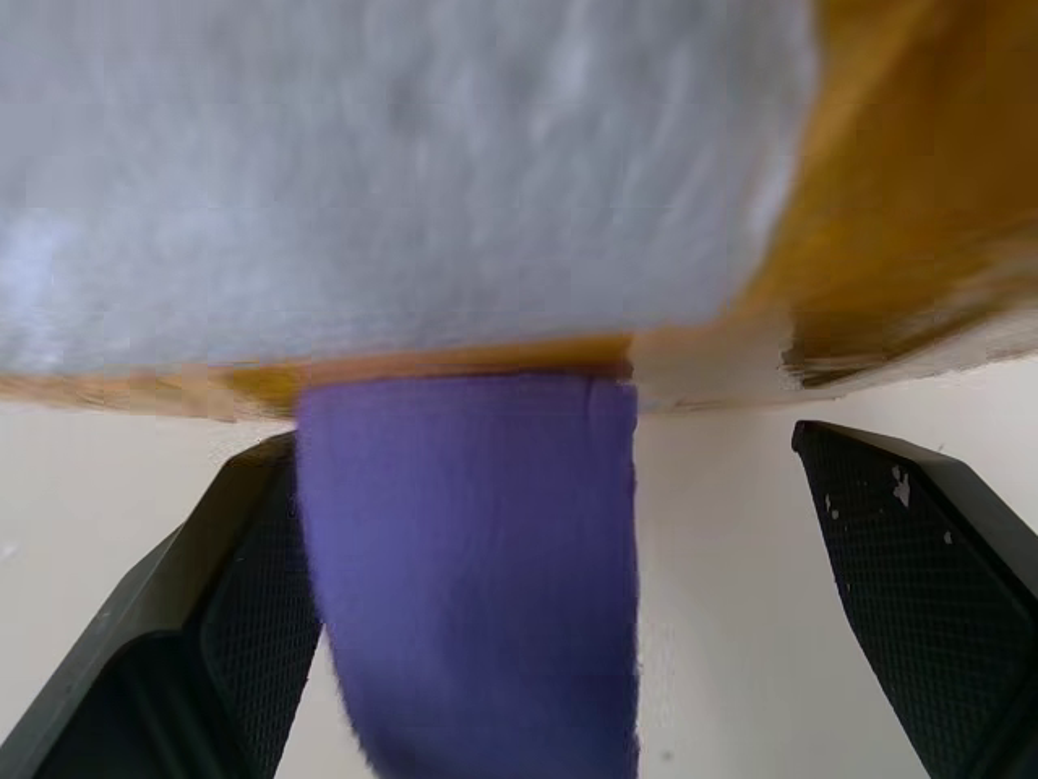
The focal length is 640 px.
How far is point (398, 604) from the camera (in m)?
0.06
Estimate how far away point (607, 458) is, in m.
0.06
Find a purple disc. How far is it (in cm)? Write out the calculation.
Location: (472, 568)
Opposite edges: (310, 576), (636, 576)
Span in pixels = 636 − 310 = 326 px
True span ≈ 3.3 cm
Distance = focal length × true span / span in pixels = 640 × 3.3 / 326 = 6.5 cm
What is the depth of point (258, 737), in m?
0.07
